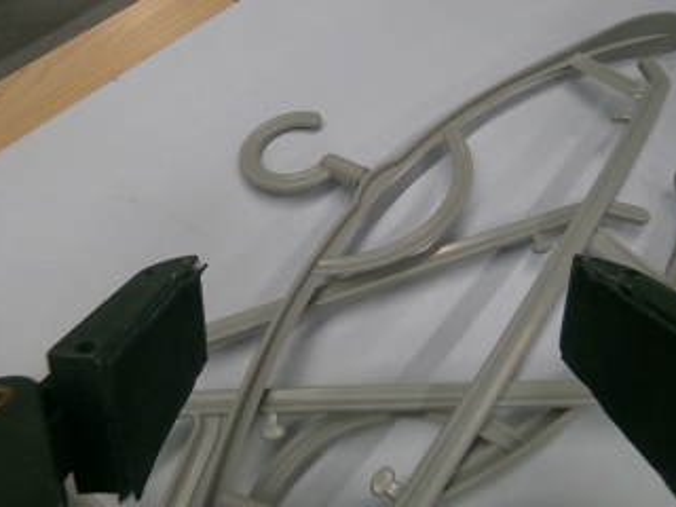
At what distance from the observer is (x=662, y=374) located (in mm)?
72

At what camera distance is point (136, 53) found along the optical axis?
341mm

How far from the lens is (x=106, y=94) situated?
0.986ft

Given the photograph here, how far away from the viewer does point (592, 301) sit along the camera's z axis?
0.285 ft

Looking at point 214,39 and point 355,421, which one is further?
point 214,39

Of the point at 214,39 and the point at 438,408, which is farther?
the point at 214,39

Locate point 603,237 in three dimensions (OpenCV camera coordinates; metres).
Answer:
(0.132, -0.008, 0.228)

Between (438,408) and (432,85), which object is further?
(432,85)

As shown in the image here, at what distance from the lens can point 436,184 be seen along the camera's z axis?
0.842 feet

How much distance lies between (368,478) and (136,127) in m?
0.242

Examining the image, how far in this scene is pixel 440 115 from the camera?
11.10 inches

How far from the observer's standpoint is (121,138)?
282mm

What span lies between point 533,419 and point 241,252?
6.22 inches

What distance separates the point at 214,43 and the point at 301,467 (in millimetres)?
282

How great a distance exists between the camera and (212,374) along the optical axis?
0.211 meters

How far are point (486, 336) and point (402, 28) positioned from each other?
226 millimetres

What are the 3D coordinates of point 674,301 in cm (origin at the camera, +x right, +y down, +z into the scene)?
(5.5, 0.8, 7.5)
